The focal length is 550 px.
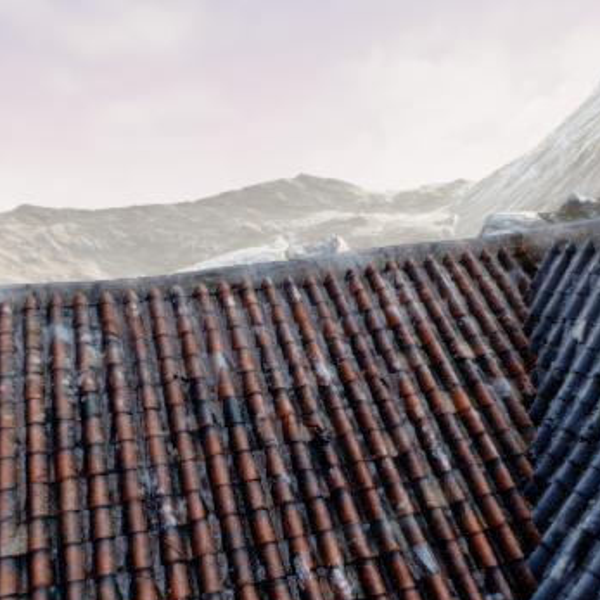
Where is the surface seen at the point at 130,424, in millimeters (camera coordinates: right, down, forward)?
(-1146, 849, 3572)

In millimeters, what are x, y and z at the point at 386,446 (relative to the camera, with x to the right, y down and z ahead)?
(594, 1033, 3752)

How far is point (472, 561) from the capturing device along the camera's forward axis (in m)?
3.27

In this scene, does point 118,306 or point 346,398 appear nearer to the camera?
point 346,398

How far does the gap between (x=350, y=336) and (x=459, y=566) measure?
6.21ft

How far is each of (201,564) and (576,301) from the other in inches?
132

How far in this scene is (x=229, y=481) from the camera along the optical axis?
338cm

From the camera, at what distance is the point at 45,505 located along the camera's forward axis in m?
3.08

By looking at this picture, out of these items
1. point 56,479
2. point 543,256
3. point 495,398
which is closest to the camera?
point 56,479

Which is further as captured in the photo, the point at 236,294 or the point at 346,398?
the point at 236,294

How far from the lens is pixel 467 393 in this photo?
419 centimetres

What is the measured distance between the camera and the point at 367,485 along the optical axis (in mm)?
3485

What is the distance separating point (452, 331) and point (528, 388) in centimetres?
72

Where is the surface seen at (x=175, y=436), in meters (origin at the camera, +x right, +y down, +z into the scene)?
(-0.84, 0.92, 3.55)

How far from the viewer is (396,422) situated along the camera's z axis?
387 centimetres

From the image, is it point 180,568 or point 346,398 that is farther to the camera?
point 346,398

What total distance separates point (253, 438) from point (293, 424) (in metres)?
0.29

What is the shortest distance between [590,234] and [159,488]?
3.83 m

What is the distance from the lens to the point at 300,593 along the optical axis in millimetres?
2967

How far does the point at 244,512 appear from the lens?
10.8 feet

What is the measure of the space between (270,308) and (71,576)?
2.47 meters

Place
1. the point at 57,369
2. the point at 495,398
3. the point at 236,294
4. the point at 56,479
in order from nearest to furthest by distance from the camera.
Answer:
1. the point at 56,479
2. the point at 57,369
3. the point at 495,398
4. the point at 236,294

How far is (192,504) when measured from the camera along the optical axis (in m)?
3.21
